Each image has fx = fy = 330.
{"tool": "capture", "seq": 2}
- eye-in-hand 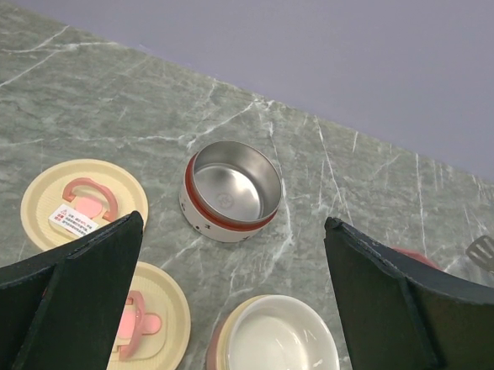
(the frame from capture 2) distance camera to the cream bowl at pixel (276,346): 13 inches.
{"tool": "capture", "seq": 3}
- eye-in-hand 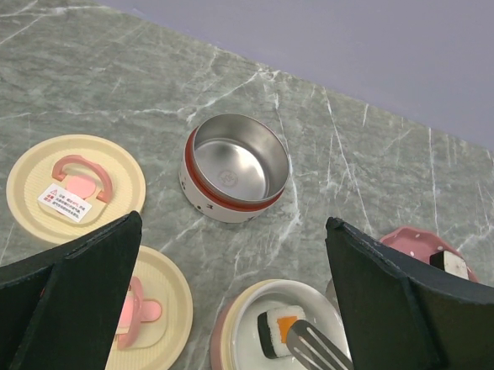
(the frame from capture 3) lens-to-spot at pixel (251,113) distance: 18 inches.
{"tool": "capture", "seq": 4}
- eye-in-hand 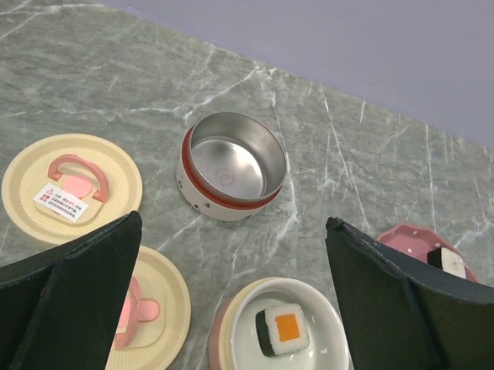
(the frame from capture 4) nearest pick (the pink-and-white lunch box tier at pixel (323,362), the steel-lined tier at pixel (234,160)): The pink-and-white lunch box tier.
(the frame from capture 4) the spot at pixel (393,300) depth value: 3 inches.
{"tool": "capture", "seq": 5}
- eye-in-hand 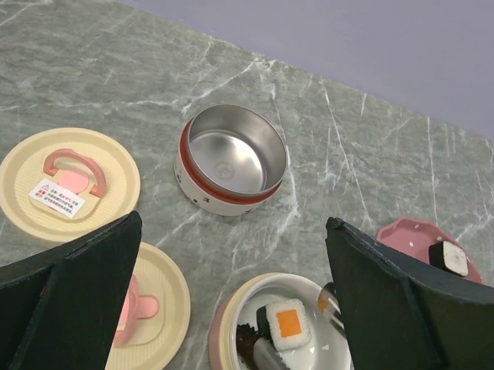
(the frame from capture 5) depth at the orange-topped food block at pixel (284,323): 11 inches.
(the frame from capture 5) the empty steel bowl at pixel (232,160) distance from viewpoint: 15 inches.
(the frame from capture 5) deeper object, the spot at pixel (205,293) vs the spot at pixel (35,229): The spot at pixel (205,293).
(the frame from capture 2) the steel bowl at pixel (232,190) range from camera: 17 inches.
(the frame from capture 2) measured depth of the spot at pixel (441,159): 27 inches.
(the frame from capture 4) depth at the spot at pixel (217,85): 18 inches.
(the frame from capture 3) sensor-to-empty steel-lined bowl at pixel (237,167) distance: 16 inches.
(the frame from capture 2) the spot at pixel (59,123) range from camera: 15 inches.
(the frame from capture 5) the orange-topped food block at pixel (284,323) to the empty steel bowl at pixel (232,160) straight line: 7 inches.
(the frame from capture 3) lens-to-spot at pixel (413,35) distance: 19 inches.
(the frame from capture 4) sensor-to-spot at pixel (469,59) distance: 21 inches.
